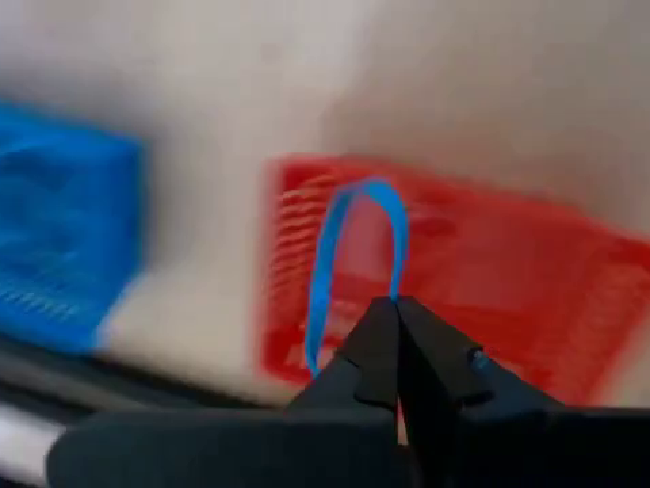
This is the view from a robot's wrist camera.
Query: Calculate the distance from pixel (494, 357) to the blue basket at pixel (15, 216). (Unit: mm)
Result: about 280 mm
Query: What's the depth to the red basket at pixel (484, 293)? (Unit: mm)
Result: about 227 mm
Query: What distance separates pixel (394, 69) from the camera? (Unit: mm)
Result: about 195 mm
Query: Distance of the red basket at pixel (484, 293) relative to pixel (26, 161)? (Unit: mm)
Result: about 250 mm
